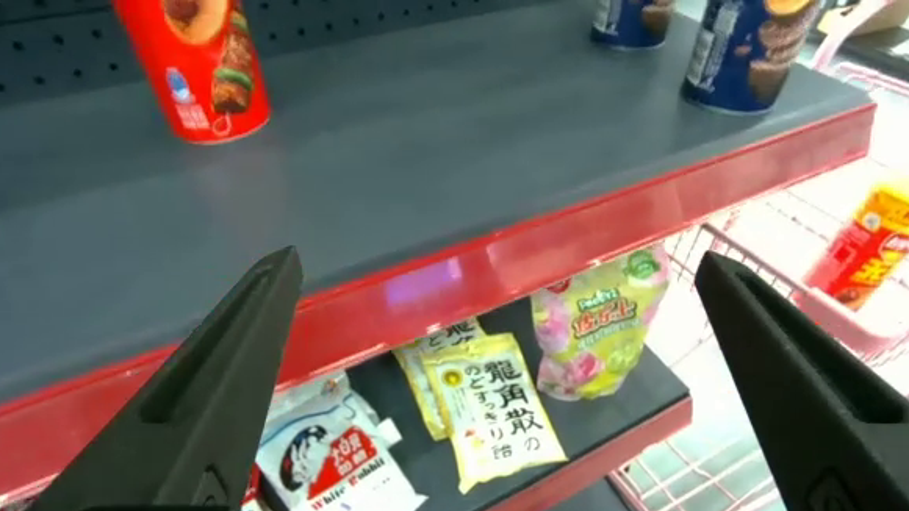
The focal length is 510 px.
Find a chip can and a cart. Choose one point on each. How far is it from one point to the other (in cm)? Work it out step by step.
Chip can: pixel (629, 28), depth ≈ 42.0 cm
Cart: pixel (695, 483), depth ≈ 108.1 cm
Gap across the image ≈ 72.0 cm
Depth gap = 108.1 − 42.0 = 66.1 cm
Total distance = √(gap across the image² + depth gap²) = √(72.0² + 66.1²) = 97.7 cm
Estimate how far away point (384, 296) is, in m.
0.25
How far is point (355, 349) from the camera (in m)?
0.26
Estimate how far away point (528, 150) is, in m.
0.32
